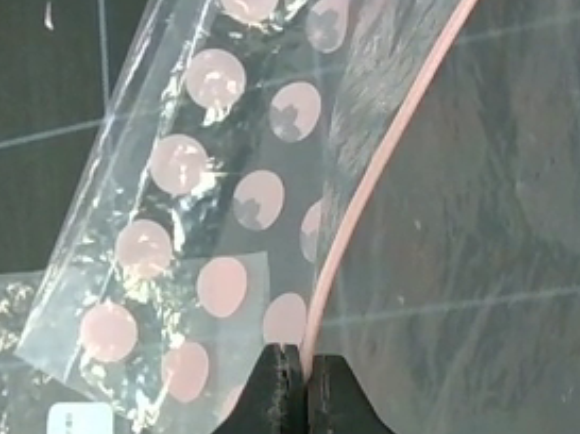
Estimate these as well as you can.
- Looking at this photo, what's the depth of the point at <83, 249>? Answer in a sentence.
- The estimated depth of the point at <83, 249> from the camera is 38.8 centimetres.
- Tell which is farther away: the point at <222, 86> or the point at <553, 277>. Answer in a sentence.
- When the point at <222, 86> and the point at <553, 277> are compared by camera distance, the farther is the point at <222, 86>.
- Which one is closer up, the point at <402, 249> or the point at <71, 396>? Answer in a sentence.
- Comparing the point at <402, 249> with the point at <71, 396>, the nearer to the camera is the point at <402, 249>.
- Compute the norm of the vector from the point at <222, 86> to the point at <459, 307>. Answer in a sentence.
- The 3D distance between the point at <222, 86> and the point at <459, 307> comes to 14.7 centimetres.
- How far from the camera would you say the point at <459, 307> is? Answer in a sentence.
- The scene depth at the point at <459, 307> is 31.3 centimetres.
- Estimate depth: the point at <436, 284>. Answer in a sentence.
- The image puts the point at <436, 284> at a depth of 31.9 centimetres.
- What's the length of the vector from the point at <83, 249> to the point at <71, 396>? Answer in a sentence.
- distance from the point at <83, 249> to the point at <71, 396> is roughly 6.7 centimetres
